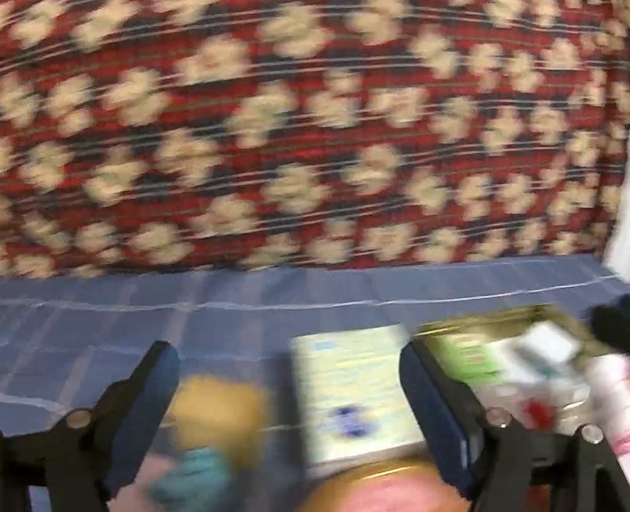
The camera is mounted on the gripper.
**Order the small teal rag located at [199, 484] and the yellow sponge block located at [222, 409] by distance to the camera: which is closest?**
the small teal rag

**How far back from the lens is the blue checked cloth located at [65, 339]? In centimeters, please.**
about 33.1 centimeters

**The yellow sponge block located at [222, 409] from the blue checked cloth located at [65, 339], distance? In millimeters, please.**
about 253 millimeters

